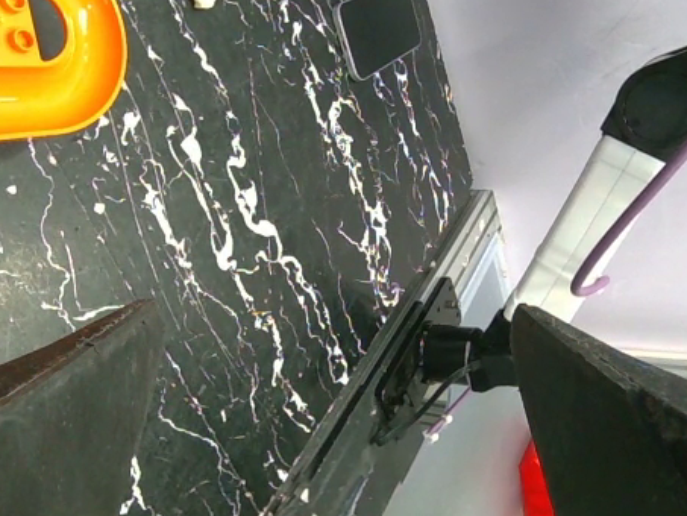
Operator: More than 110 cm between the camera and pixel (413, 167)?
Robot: No.
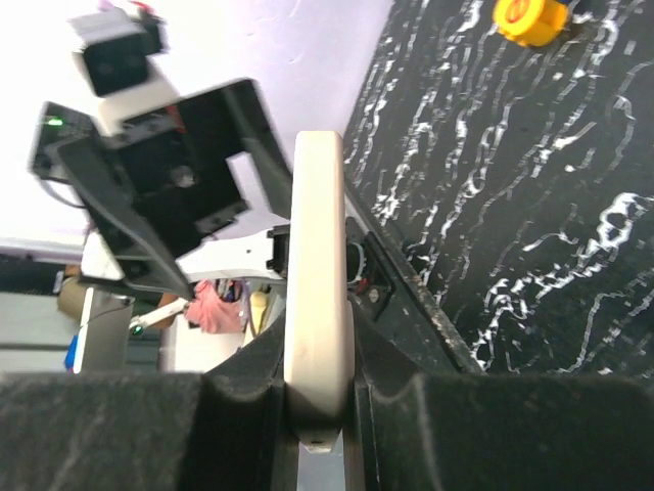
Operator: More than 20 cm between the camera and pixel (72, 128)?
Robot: Yes.
